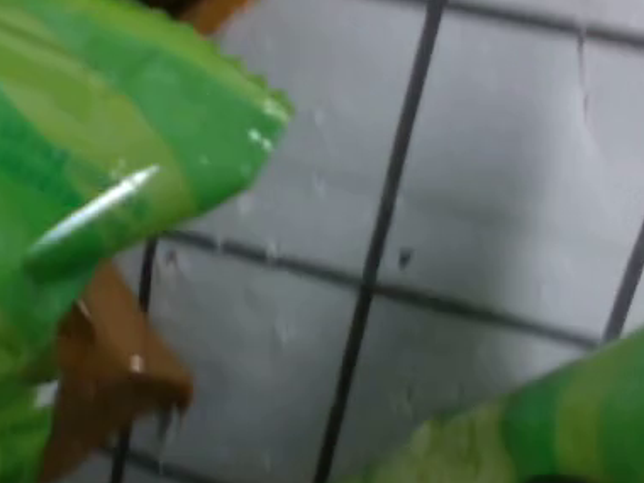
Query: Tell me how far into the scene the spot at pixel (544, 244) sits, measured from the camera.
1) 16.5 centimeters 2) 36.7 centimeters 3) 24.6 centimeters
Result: 1
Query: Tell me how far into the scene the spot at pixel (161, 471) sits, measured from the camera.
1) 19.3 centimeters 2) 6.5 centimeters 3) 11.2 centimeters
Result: 1
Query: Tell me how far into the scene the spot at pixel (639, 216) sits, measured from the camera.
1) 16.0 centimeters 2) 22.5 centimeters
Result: 1
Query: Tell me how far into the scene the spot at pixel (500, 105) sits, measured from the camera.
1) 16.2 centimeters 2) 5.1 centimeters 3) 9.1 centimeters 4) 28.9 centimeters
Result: 1
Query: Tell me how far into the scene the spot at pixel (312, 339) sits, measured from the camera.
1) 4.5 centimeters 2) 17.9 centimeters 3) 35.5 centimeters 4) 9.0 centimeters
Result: 2
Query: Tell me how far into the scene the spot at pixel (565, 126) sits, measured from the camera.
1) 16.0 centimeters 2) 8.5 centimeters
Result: 1
